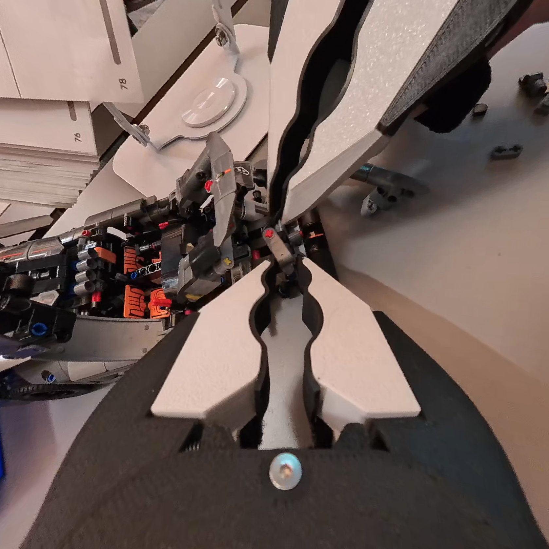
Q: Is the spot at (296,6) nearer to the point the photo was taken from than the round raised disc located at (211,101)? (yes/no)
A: yes
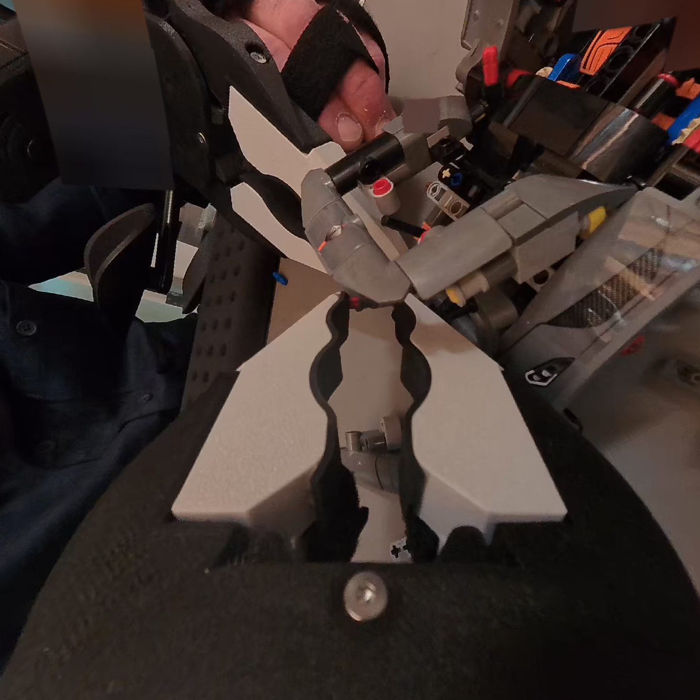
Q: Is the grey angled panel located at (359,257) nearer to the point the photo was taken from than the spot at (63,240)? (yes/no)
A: yes
